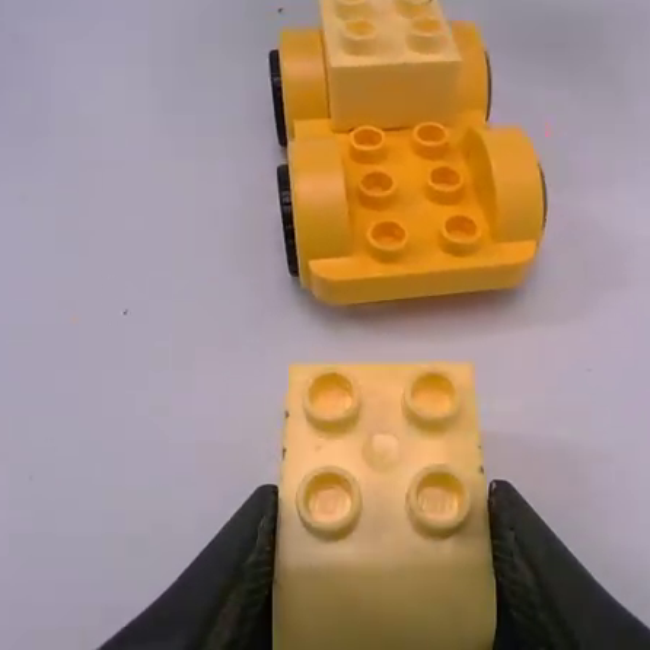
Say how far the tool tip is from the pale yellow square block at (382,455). 11 millimetres.
